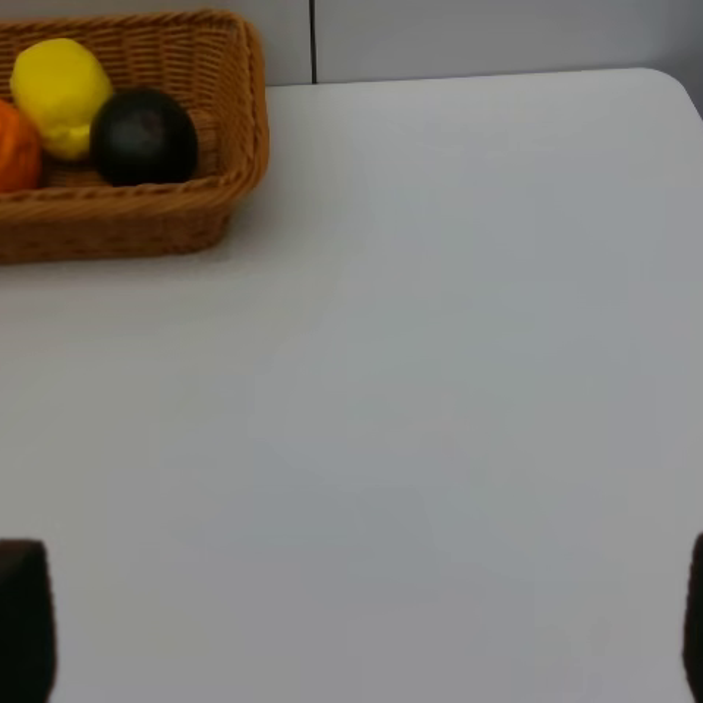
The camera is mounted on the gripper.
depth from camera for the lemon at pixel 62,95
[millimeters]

That's 529 mm.

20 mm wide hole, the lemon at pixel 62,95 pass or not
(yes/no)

no

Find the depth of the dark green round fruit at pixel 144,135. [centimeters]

Its depth is about 51.1 cm.

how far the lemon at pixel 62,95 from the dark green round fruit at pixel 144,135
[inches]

About 2.4 in apart.

